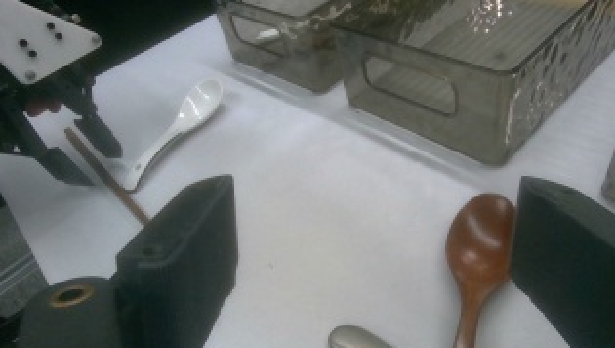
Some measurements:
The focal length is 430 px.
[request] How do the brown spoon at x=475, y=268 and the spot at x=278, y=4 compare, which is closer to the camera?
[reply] Going with the brown spoon at x=475, y=268.
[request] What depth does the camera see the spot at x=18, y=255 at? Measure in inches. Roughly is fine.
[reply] The spot at x=18, y=255 sits about 54 in away.
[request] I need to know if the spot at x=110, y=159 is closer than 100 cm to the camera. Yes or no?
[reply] Yes
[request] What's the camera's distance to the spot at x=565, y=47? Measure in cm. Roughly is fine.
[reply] The camera is 27 cm from the spot at x=565, y=47.
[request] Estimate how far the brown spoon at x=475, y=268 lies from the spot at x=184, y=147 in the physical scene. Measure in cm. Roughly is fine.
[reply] approx 27 cm
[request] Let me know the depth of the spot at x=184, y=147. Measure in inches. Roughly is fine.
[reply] 15 in or so.
